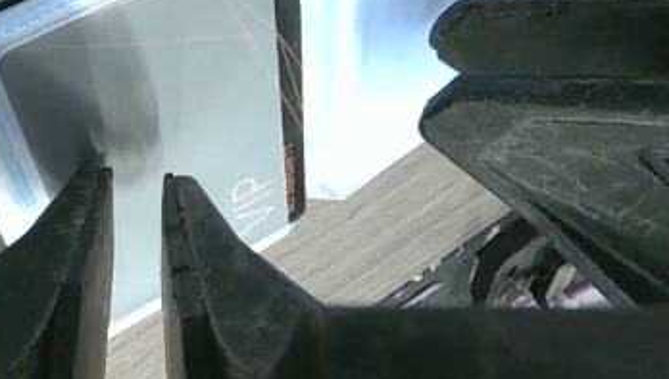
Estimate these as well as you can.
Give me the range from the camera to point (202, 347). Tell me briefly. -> Around 0.073 metres.
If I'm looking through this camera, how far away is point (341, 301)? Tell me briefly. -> 0.290 metres from the camera.
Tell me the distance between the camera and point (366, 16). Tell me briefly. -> Approximately 0.170 metres.
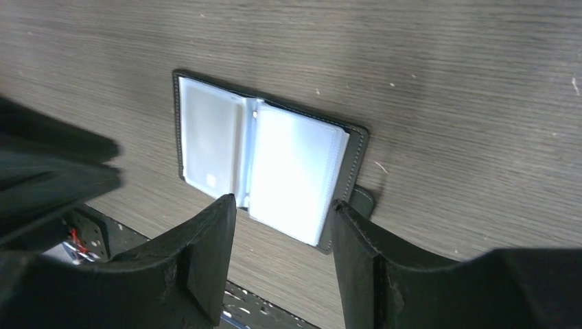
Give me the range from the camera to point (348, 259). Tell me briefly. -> Around 0.103 metres.
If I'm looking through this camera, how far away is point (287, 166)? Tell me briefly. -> 0.208 metres from the camera.
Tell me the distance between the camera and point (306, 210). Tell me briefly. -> Approximately 0.214 metres.
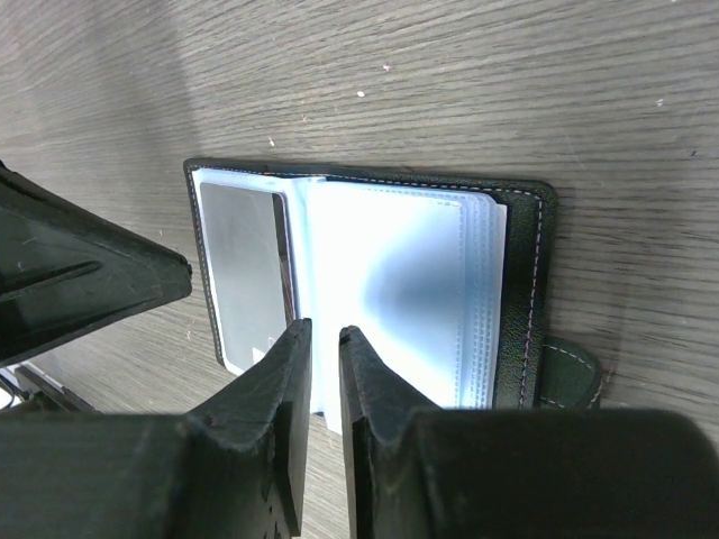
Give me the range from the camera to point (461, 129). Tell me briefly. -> Around 0.132 metres.
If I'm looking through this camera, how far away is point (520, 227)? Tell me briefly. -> 0.122 metres from the camera.
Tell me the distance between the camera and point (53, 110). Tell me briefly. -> Approximately 0.287 metres.
